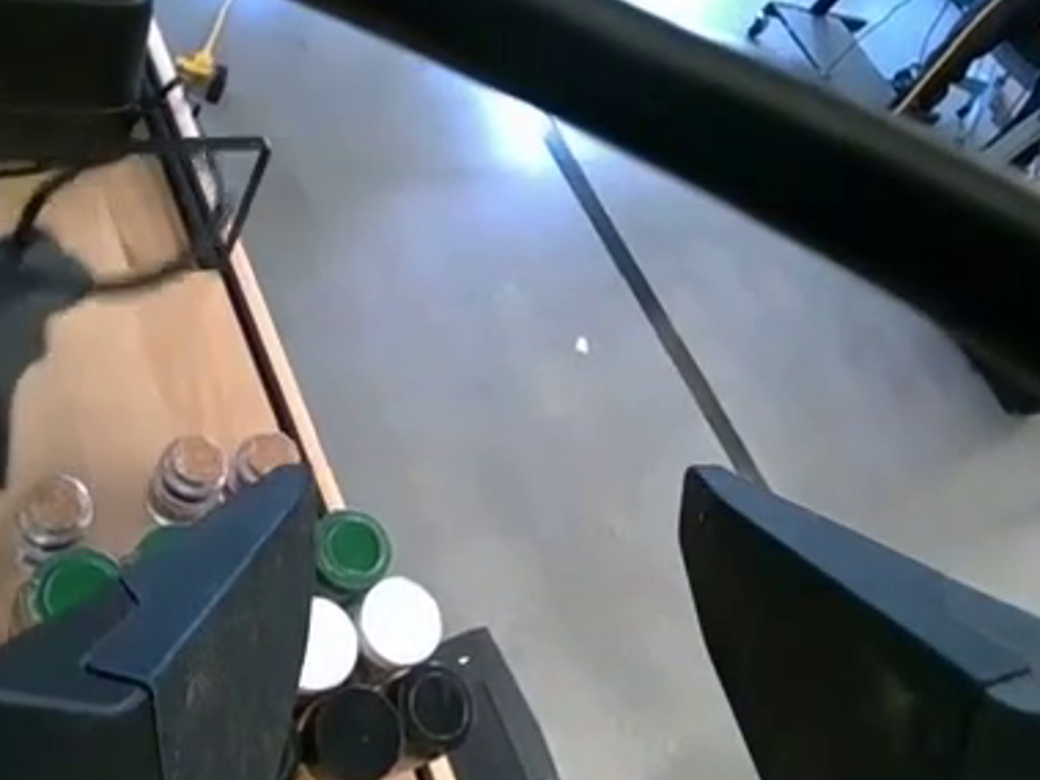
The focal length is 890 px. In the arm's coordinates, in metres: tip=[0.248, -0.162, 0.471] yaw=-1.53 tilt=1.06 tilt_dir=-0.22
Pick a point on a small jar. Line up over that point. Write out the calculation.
Small jar: pixel (187, 487)
Where the gripper would land: below the picture
Error right in the picture ≈ 0.019 m
Error up in the picture ≈ 0.189 m
Picture right, in the arm's axes = (cos(yaw), sin(yaw)) = (cos(-1.53), sin(-1.53)) = (0.041, -0.999)
Picture up, in the arm's axes = (-sin(yaw), cos(yaw)) = (0.999, 0.041)
Move = error right · picture right + error up · picture up = 0.019 · (0.041, -0.999) + 0.189 · (0.999, 0.041) = (0.190, -0.011) m
Goal = tip + move = (0.248, -0.162) + (0.190, -0.011) = (0.438, -0.173) m
Distance to move = √(0.190² + (-0.011)²) = 0.190 m
Lined up already (within 0.02 m)? 0.190 ≥ 0.02, so no
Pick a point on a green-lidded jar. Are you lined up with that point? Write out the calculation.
Green-lidded jar: pixel (352, 536)
Where the gripper would land: below the picture
Error right in the picture ≈ 0.100 m
Error up in the picture ≈ 0.153 m
Picture right, in the arm's axes = (cos(yaw), sin(yaw)) = (cos(-1.53), sin(-1.53)) = (0.041, -0.999)
Picture up, in the arm's axes = (-sin(yaw), cos(yaw)) = (0.999, 0.041)
Move = error right · picture right + error up · picture up = 0.100 · (0.041, -0.999) + 0.153 · (0.999, 0.041) = (0.157, -0.094) m
Goal = tip + move = (0.248, -0.162) + (0.157, -0.094) = (0.405, -0.256) m
Distance to move = √(0.157² + (-0.094)²) = 0.183 m
Lined up (within 0.02 m)? 0.183 ≥ 0.02, so no
